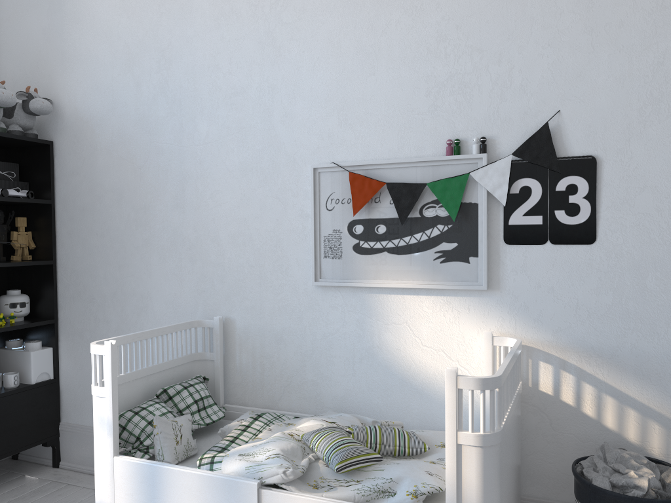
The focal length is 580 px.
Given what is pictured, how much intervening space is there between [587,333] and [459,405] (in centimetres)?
75

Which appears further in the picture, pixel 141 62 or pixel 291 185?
pixel 141 62

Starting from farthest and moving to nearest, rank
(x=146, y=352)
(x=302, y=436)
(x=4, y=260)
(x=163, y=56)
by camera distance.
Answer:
1. (x=4, y=260)
2. (x=163, y=56)
3. (x=146, y=352)
4. (x=302, y=436)

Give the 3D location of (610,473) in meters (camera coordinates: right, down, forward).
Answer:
(0.84, 0.66, 1.78)

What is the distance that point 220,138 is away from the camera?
8.41ft

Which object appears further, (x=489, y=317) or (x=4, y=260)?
(x=4, y=260)

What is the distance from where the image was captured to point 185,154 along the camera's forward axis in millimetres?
2640

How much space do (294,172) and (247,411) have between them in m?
1.05

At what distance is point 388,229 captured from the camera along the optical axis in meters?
2.25

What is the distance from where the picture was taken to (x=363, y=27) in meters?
2.28

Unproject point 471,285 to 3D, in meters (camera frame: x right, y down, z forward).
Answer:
(0.50, 0.11, 2.13)

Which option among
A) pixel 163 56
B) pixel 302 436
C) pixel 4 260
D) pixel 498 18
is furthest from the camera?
pixel 4 260

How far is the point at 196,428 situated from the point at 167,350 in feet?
1.18

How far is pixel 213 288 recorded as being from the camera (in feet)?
8.55

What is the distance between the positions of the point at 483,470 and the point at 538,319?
74cm

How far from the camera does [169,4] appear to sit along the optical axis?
2.64 m

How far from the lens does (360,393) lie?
234cm

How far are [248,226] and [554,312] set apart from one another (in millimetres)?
1285

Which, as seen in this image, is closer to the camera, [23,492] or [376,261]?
[376,261]

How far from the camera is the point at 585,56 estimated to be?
1.97m

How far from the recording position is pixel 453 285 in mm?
2158

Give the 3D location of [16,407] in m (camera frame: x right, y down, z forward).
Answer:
(-1.52, 0.72, 2.76)

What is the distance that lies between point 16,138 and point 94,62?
20.4 inches
